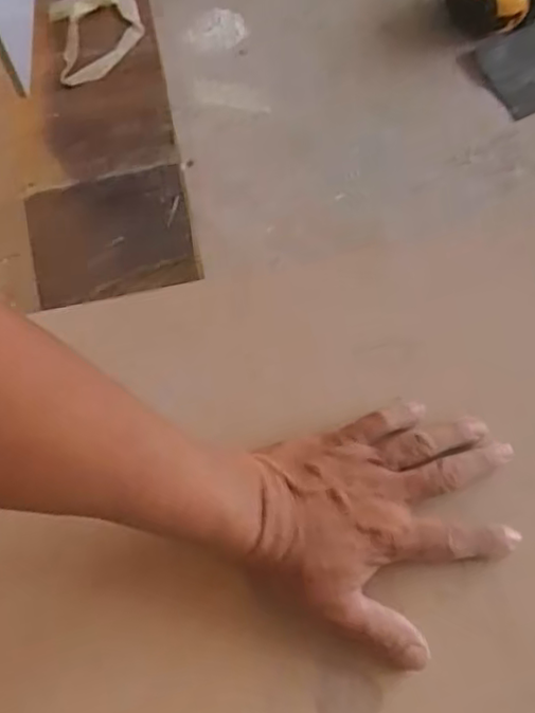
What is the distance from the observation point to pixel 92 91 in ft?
4.94

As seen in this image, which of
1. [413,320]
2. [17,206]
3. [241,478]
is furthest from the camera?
[17,206]

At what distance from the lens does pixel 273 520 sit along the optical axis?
40.9 cm

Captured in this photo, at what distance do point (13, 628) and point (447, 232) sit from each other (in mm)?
417

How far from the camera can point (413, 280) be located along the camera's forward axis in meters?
0.53

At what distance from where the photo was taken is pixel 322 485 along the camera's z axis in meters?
0.43

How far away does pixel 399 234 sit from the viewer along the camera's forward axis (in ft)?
1.79

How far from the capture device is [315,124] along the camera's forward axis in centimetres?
58.3

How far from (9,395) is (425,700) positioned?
0.32 meters

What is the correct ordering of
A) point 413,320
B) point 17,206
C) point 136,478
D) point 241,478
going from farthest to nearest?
point 17,206, point 413,320, point 241,478, point 136,478

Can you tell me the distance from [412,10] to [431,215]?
0.689ft

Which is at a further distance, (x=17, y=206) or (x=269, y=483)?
(x=17, y=206)

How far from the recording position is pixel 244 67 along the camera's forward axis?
0.60 metres

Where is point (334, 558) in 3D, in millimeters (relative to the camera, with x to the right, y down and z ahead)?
(39, 118, 414)

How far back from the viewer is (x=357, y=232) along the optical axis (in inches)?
21.53

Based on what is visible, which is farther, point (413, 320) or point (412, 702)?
point (413, 320)

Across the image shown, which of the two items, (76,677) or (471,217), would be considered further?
(471,217)

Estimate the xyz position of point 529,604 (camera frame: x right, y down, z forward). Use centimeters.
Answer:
(16.7, 15.8, 44.9)

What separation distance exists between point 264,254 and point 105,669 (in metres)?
0.30

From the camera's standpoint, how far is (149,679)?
439mm

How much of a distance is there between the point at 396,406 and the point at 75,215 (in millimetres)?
1139

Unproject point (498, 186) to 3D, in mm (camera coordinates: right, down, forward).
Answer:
(189, -139, 558)

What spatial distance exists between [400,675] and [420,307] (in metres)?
0.25
